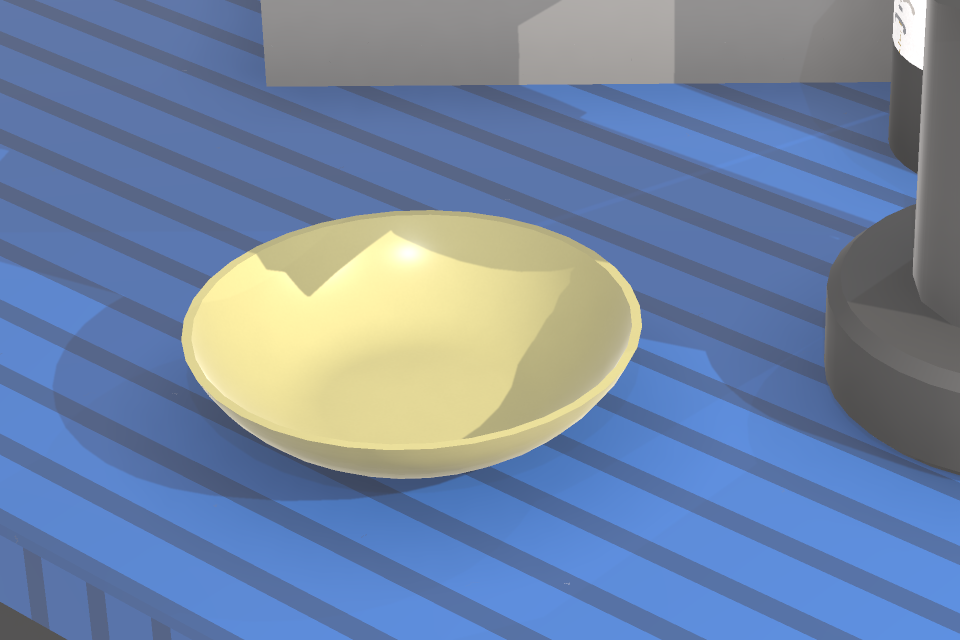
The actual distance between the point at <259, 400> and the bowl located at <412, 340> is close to 0.062 metres.
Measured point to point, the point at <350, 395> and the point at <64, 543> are 0.107 metres apart.
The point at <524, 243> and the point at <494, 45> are 0.166 metres apart.
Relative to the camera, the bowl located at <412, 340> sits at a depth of 0.991 metres.
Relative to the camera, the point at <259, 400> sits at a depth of 0.952 metres.
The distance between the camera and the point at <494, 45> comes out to 1.141 metres.
